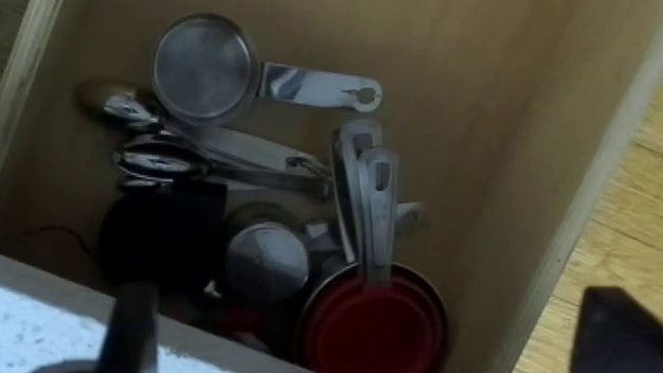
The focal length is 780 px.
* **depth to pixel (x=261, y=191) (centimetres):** 42.1
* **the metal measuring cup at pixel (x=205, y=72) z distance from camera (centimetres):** 39.1
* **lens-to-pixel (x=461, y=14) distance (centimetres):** 43.2
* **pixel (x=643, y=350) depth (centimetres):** 14.4
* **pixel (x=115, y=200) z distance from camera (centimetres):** 40.0
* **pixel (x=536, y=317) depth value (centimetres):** 38.1
